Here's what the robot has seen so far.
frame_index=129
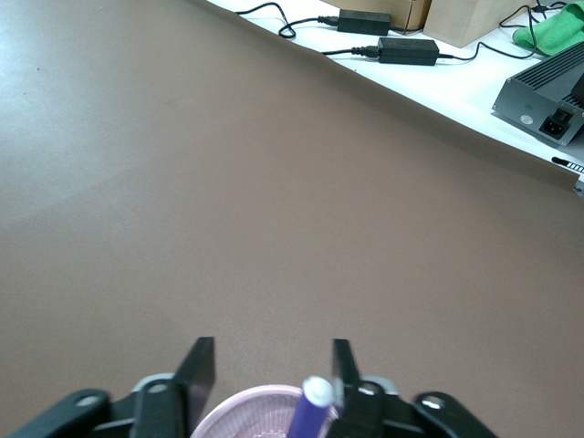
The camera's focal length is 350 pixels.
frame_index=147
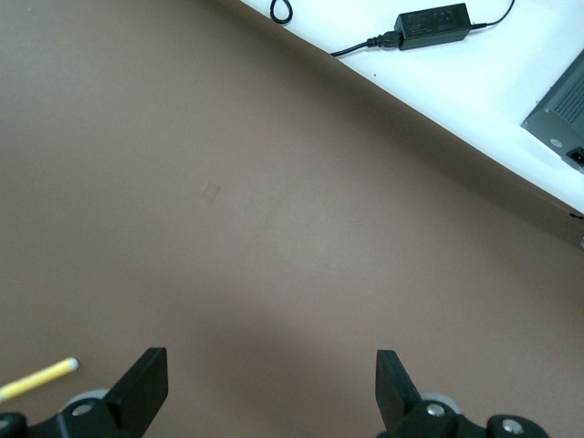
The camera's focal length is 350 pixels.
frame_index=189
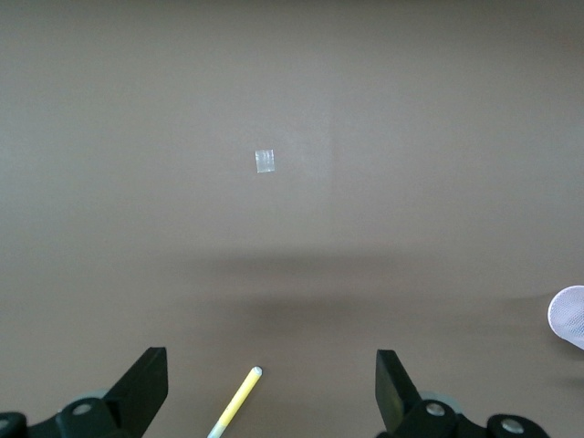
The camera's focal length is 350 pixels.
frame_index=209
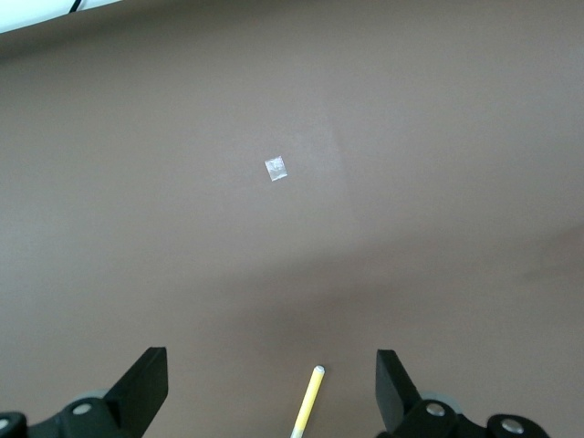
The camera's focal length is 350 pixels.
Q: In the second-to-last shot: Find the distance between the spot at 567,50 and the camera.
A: 466mm
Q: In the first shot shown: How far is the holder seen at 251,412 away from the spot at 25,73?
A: 634mm
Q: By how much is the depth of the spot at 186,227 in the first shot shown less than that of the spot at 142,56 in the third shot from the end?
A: 176mm
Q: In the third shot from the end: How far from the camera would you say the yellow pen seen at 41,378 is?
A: 479mm
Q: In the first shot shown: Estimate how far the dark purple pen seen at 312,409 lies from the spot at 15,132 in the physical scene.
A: 530mm
